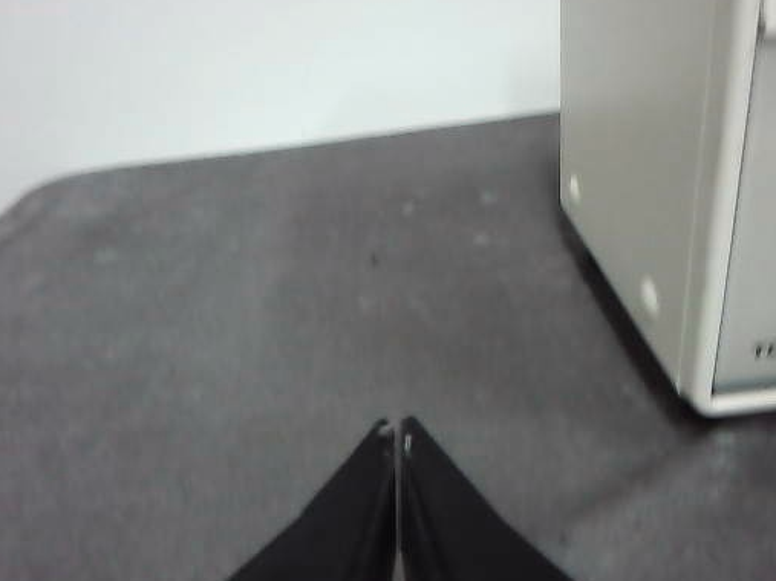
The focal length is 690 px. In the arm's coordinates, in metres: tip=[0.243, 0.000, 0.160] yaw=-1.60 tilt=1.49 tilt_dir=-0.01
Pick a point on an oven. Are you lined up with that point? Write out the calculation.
Oven: pixel (723, 149)
Going straight down, the gripper lands: below the image
Error right in the image ≈ 0.102 m
Error up in the image ≈ 0.117 m
Image right, in the arm's axes = (cos(yaw), sin(yaw)) = (cos(-1.60), sin(-1.60)) = (-0.029, -1.000)
Image up, in the arm's axes = (-sin(yaw), cos(yaw)) = (1.000, -0.029)
Move = error right · image right + error up · image up = 0.102 · (-0.029, -1.000) + 0.117 · (1.000, -0.029) = (0.114, -0.105) m
New position = tip + move = (0.243, 0.000) + (0.114, -0.105) = (0.357, -0.105) m
Distance to move = √(0.114² + (-0.105)²) = 0.155 m
Lined up (within 0.02 m)? 0.155 ≥ 0.02, so no
